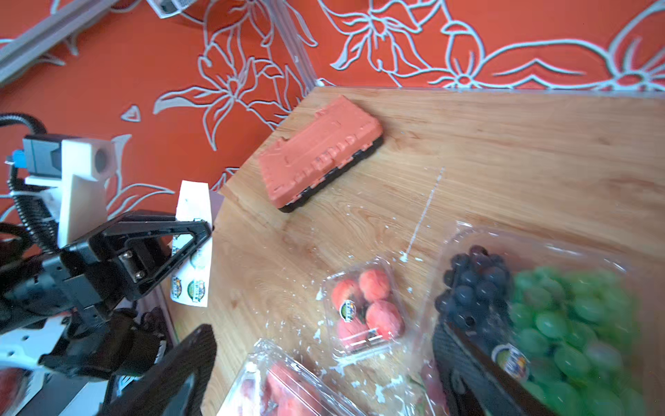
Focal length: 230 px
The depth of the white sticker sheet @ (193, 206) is 0.24 m.
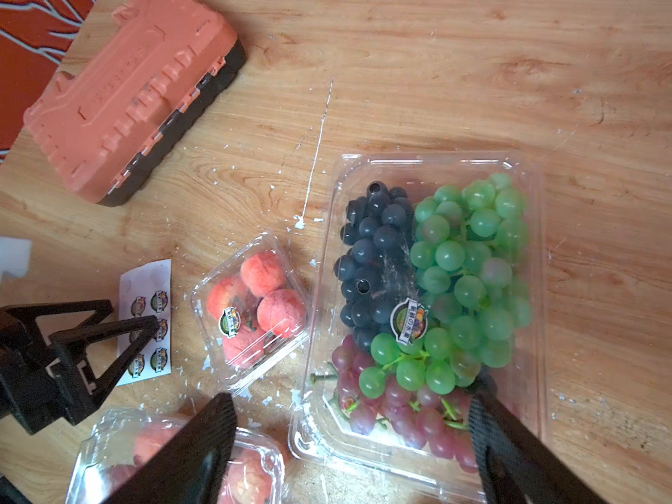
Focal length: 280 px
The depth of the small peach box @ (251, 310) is 0.26 m.
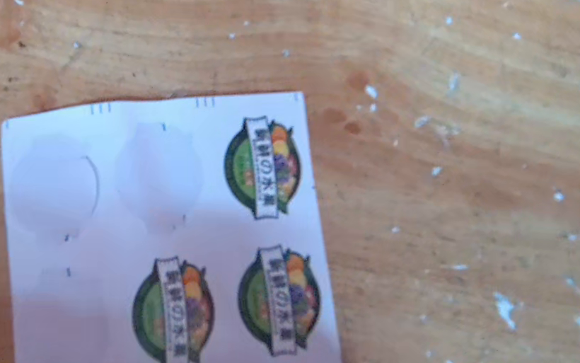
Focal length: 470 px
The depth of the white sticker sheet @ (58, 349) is 0.10 m.
